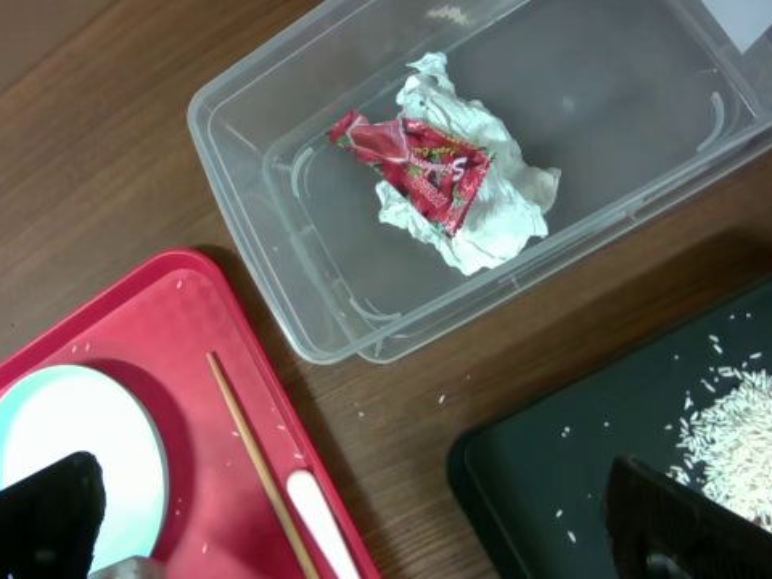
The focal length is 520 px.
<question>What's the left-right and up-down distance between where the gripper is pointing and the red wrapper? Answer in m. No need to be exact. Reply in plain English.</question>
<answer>Adjust 0.05 m to the right and 0.00 m up.</answer>
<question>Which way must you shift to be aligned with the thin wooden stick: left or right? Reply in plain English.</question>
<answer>Looks like left.</answer>
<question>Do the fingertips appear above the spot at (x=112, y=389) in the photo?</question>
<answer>No.</answer>
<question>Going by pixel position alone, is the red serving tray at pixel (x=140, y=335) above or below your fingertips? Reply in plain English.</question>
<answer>The red serving tray at pixel (x=140, y=335) appears above the fingertips in the image.</answer>
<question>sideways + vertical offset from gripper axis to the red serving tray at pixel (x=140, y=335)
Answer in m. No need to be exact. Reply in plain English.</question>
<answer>Aligning the claw with the red serving tray at pixel (x=140, y=335) in the gripper's frame takes 0.17 m to the left and 0.14 m down.</answer>
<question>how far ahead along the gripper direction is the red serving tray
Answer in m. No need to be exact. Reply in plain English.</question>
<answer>About 0.29 m along the axis.</answer>
